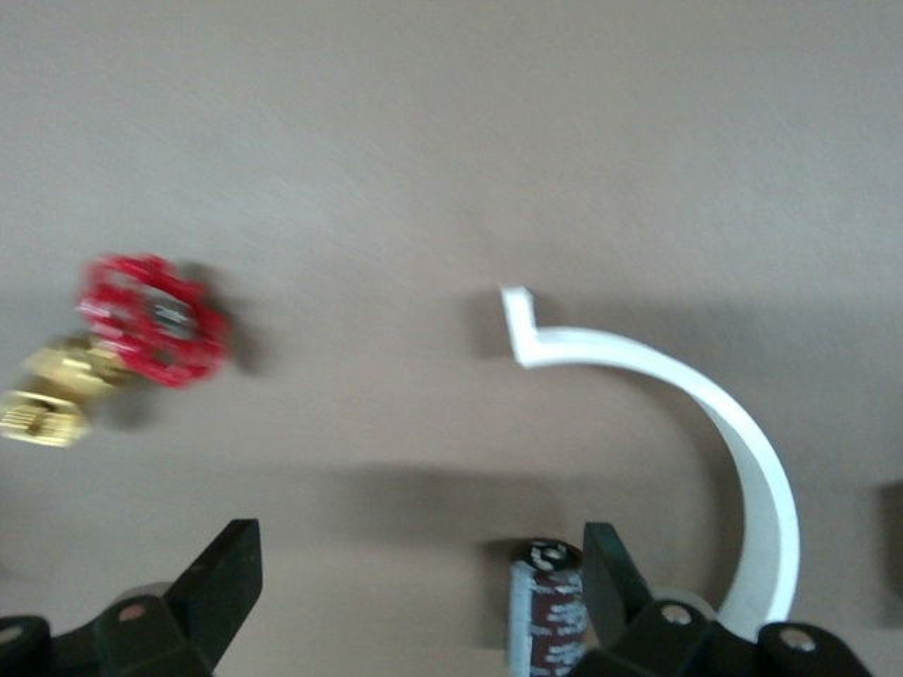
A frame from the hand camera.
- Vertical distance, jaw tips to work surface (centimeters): 5.8
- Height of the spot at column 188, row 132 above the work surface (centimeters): 0.0
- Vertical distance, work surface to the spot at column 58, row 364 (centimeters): 2.9
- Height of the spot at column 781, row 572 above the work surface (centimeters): 2.5
